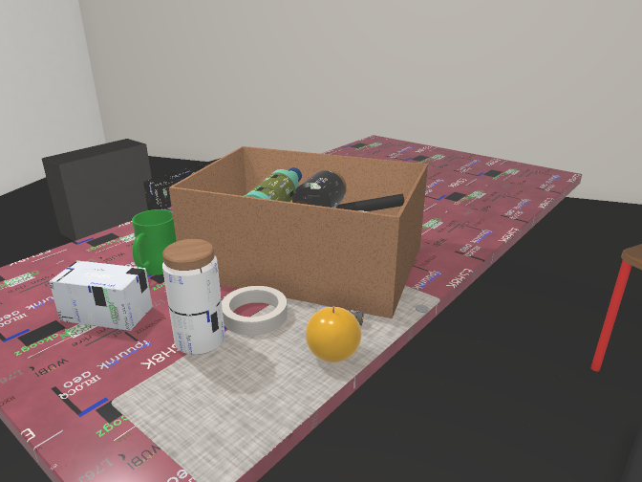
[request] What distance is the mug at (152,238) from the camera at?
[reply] Roughly 0.875 m.
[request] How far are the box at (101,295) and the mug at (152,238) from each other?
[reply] I'd say 0.165 m.
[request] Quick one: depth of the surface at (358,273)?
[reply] 0.770 m.
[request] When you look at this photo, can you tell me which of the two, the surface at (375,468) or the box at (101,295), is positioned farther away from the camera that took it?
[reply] The surface at (375,468), by depth.
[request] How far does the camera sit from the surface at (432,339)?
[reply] About 1.954 m.
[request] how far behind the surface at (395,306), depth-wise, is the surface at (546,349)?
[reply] Looks like 1.099 m.
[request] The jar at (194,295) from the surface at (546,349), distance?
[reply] roughly 1.635 m
